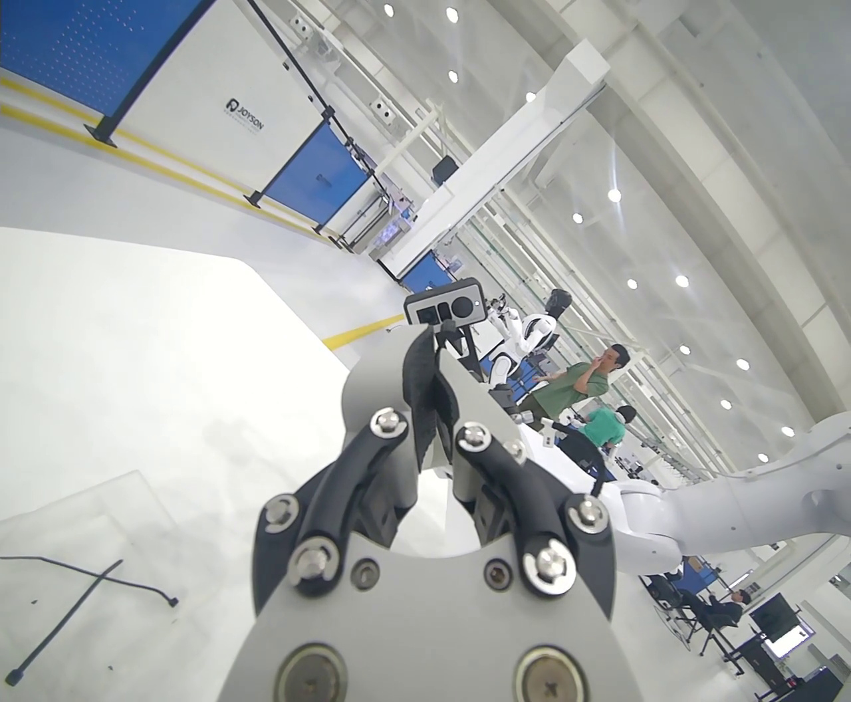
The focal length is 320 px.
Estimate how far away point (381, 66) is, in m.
4.55
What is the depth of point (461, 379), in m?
0.11
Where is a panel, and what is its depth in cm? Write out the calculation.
Location: (243, 116)
Opposite edges: (187, 159), (275, 53)
Size in the image = √((275 − 187)² + (159 − 53)²) = 138 px
True size ≈ 94.1 cm
Distance = focal length × true size / size in the image = 320 × 94.1 / 138 = 218.2 cm
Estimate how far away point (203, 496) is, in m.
0.25
